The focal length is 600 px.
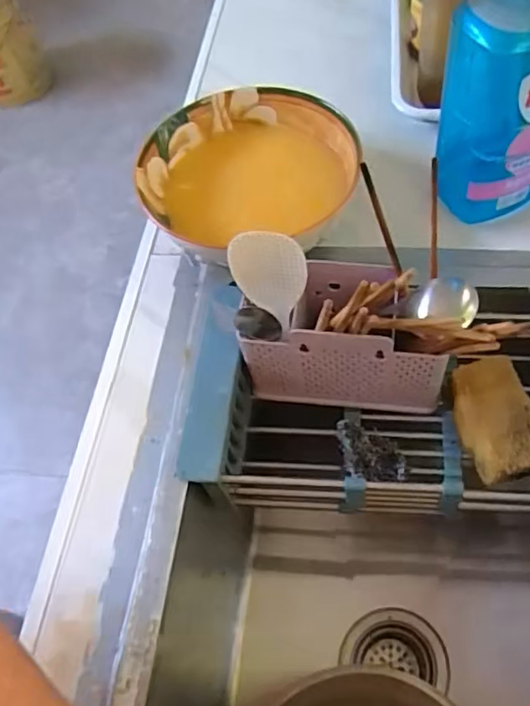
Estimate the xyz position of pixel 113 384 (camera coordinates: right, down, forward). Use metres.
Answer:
(-0.133, 0.028, 0.564)

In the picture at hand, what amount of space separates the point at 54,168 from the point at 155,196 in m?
1.350

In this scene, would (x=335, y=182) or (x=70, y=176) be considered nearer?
(x=335, y=182)

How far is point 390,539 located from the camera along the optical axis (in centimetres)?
76.5

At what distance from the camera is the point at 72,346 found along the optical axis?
1445 millimetres

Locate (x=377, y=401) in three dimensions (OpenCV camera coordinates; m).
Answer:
(0.110, 0.046, 0.571)

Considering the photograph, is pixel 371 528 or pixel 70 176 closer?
pixel 371 528

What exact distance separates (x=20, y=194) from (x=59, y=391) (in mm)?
698

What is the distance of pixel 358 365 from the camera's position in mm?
516

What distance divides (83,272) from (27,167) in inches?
17.27

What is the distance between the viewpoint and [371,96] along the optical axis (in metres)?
0.788

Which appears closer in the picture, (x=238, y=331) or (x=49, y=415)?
(x=238, y=331)

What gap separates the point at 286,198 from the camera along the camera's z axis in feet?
2.040

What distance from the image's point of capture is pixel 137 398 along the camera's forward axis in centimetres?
55.2

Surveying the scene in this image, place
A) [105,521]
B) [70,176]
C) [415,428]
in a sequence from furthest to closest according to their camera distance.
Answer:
[70,176] > [415,428] > [105,521]

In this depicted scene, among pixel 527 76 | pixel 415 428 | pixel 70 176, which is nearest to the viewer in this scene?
pixel 527 76

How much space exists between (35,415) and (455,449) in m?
1.119

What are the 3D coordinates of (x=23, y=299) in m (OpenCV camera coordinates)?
(-0.609, -0.139, 1.640)

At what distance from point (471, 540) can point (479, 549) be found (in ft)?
0.046

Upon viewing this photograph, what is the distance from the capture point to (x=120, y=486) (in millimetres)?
517

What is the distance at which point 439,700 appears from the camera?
51.2cm

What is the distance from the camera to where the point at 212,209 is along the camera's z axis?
24.53 inches

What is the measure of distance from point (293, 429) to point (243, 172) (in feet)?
0.878
